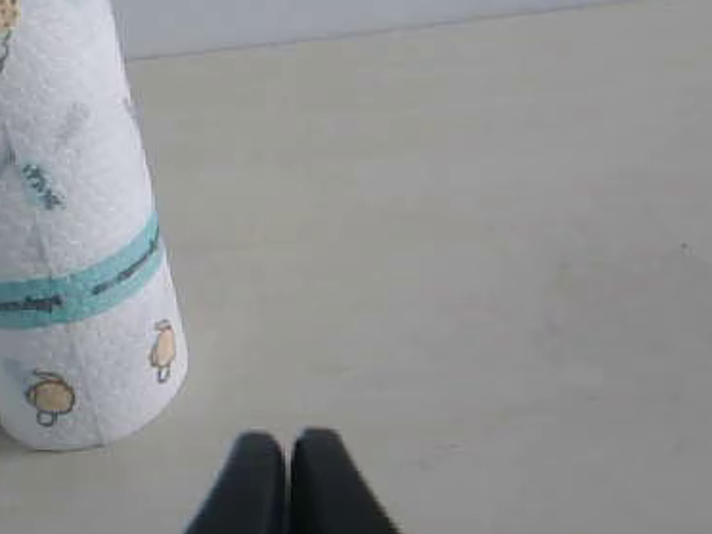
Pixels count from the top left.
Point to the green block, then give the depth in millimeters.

No green block visible.

Can the camera see the roll right now?

Yes.

